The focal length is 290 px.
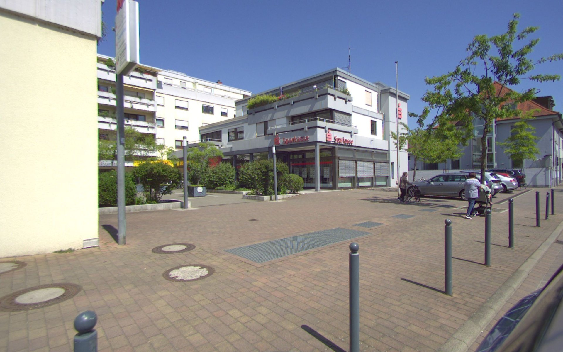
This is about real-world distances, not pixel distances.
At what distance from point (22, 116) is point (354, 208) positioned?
10409mm

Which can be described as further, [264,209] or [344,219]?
[264,209]

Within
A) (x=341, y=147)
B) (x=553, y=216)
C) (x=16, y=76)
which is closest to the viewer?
(x=16, y=76)

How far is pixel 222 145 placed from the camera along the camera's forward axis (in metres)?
32.8

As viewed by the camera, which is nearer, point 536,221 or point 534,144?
point 536,221

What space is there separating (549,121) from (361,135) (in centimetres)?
2230

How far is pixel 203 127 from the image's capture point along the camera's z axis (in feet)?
117

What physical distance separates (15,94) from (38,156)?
1.03m

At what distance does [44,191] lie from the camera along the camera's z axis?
199 inches

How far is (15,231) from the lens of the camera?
4.76 meters

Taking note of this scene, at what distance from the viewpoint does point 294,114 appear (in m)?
25.6

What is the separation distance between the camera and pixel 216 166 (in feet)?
86.9

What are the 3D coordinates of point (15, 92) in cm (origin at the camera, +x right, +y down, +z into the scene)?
(-433, -127, 481)

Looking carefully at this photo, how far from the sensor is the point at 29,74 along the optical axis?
4925 mm

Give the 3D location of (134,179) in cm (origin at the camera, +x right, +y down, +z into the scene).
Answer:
(-619, 29, 1254)

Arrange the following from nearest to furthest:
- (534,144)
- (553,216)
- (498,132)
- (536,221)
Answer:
(536,221)
(553,216)
(534,144)
(498,132)

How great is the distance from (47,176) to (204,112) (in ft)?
129

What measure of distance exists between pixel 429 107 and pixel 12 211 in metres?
13.9

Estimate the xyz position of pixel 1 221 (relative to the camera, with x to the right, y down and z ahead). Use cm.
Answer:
(-442, 75, 466)

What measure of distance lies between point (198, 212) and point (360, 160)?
676 inches

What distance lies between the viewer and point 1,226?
467 cm

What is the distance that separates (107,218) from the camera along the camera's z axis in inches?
376

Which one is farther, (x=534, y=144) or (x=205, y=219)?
(x=534, y=144)
